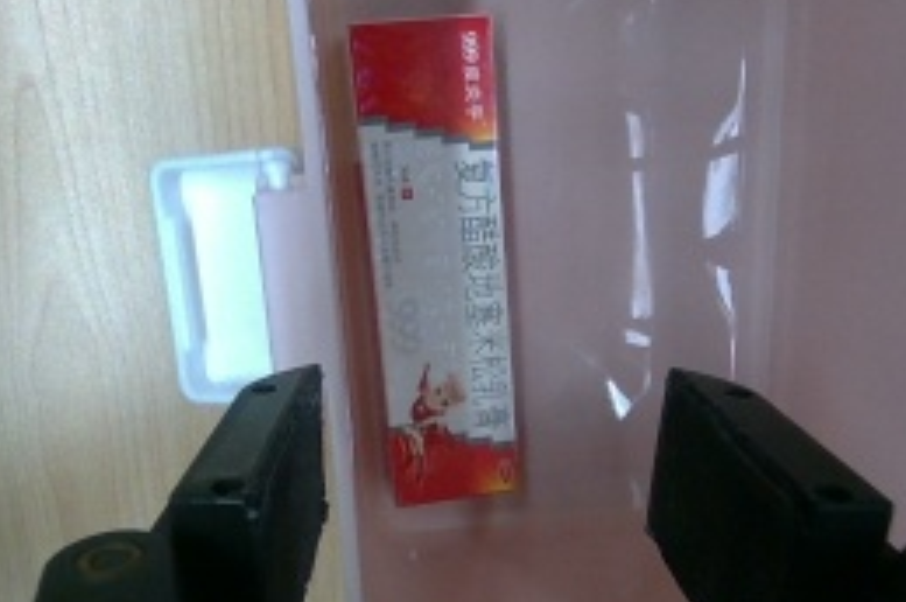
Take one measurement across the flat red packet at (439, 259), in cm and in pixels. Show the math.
Physical size ≈ 3.9 cm
Opposite edges: (371, 265), (504, 255)
Size in pixels = sqrt((504 - 371)^2 + (265 - 255)^2) = 133 px
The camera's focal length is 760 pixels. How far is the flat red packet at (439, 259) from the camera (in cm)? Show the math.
Depth = focal length * physical size / size in pixels = 760 * 3.9 / 133 = 22.3 cm
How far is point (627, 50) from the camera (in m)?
0.237
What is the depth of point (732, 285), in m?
0.259
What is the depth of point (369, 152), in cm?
21.5
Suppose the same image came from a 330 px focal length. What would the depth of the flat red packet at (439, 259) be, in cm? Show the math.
Depth = focal length * physical size / size in pixels = 330 * 3.9 / 133 = 9.7 cm
